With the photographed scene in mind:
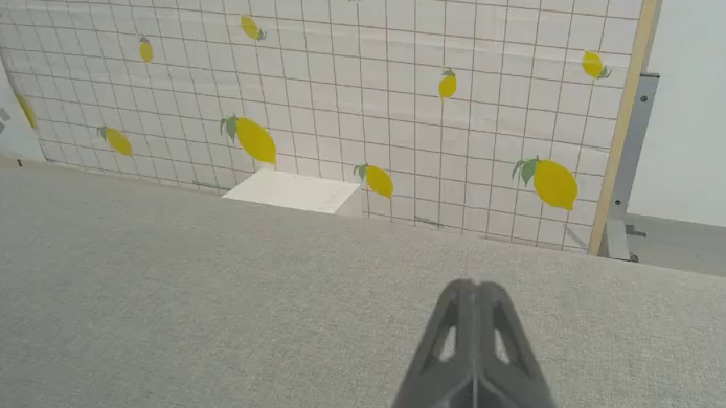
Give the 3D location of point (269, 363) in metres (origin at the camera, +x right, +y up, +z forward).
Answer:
(-0.054, -0.094, 0.312)

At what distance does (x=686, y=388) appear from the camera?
0.889 ft

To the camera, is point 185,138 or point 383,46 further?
point 185,138

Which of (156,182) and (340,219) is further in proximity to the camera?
(156,182)

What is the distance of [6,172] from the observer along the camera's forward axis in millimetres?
630

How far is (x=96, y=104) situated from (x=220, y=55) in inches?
13.62

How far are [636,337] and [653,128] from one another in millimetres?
771

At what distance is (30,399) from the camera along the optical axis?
0.997 feet

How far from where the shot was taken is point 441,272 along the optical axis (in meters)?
0.393

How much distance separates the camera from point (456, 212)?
98.0 centimetres

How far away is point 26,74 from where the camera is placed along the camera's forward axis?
4.040 feet

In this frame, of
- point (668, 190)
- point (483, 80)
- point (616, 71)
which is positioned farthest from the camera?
point (668, 190)

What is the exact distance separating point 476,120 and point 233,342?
65.8 cm

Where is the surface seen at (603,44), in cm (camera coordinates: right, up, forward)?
(36.3, 24.4, 75.0)

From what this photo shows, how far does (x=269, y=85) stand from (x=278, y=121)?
0.070 meters

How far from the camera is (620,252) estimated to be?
90.6 centimetres

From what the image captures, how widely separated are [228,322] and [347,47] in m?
0.670

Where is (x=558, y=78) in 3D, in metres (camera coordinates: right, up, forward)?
(0.311, 0.201, 0.798)

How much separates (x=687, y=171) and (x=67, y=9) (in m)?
1.245

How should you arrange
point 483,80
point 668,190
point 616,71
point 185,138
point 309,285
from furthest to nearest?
point 185,138
point 668,190
point 483,80
point 616,71
point 309,285

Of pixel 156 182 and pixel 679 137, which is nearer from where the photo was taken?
pixel 679 137

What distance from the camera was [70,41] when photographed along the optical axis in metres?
1.143

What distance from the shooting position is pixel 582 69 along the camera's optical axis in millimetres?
778
